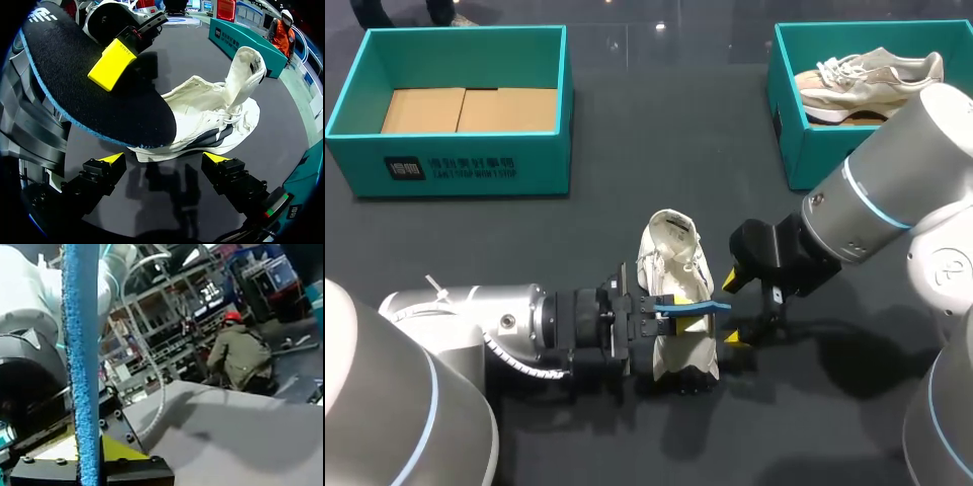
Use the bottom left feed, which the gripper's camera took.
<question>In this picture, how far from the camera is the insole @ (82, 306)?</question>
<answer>5.9 centimeters</answer>
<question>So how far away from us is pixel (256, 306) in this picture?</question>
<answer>421.6 centimeters</answer>
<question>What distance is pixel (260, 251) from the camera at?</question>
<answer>435.3 centimeters</answer>
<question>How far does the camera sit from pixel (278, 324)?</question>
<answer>386.8 centimeters</answer>
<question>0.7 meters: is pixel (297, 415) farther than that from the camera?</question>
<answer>nope</answer>
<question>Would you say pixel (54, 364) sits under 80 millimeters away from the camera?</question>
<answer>nope</answer>
